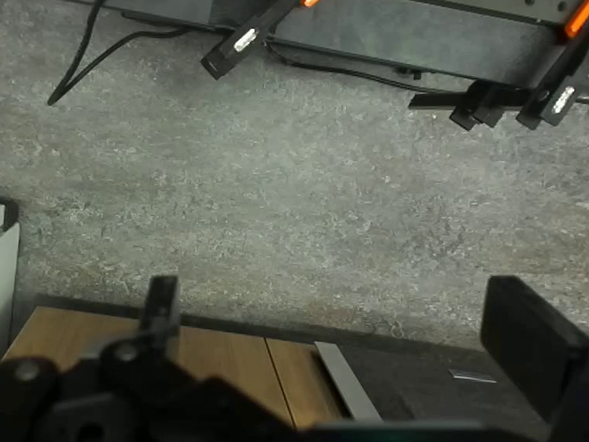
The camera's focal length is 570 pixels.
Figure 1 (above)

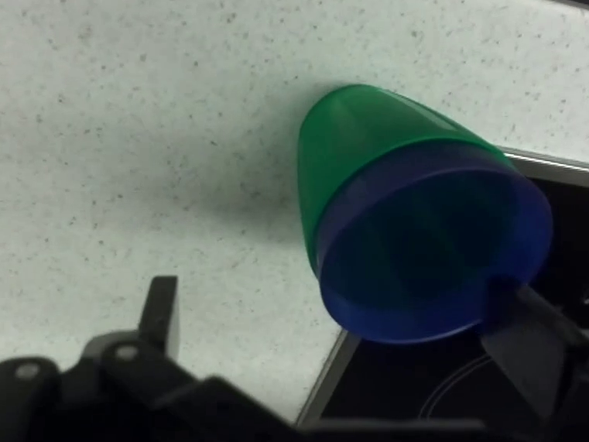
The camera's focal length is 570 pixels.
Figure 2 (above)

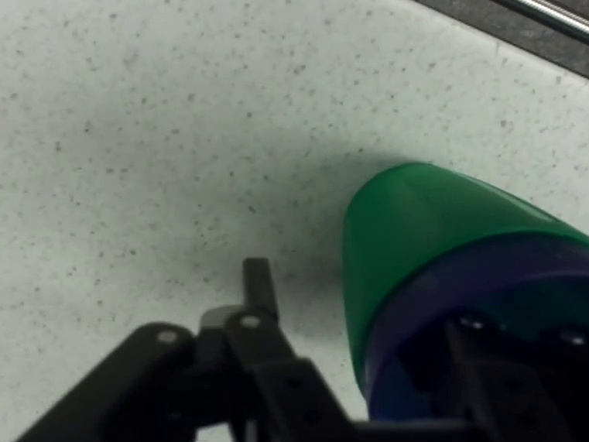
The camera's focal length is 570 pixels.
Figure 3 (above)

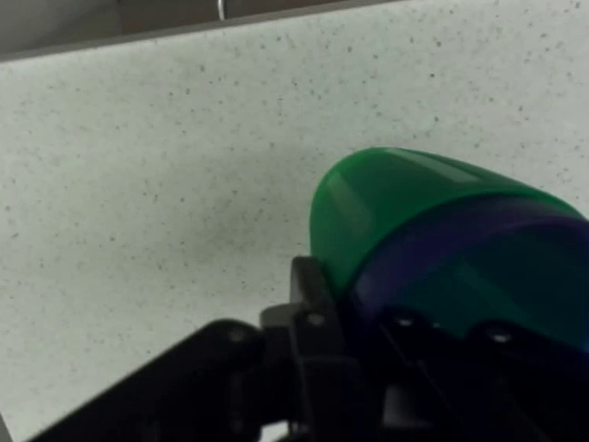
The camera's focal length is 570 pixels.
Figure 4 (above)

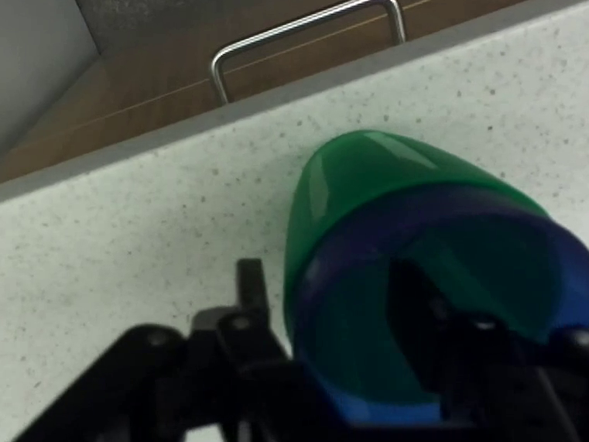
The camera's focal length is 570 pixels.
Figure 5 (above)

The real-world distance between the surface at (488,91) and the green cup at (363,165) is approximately 7cm.
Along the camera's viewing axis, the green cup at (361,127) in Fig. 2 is 21cm out.
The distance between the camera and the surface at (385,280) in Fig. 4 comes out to 14cm.
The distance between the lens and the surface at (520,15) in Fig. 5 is 22cm.
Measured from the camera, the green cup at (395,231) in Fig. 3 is 18cm away.
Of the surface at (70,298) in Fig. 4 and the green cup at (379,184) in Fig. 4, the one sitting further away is the surface at (70,298) in Fig. 4.
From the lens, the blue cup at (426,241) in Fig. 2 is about 24cm away.
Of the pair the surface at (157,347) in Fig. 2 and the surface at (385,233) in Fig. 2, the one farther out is the surface at (385,233) in Fig. 2.
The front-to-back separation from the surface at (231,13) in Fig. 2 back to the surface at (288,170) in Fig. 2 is 5cm.
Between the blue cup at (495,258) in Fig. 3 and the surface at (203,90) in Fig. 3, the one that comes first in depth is the blue cup at (495,258) in Fig. 3.
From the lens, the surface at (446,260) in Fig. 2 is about 23cm away.
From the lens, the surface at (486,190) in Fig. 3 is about 19cm away.
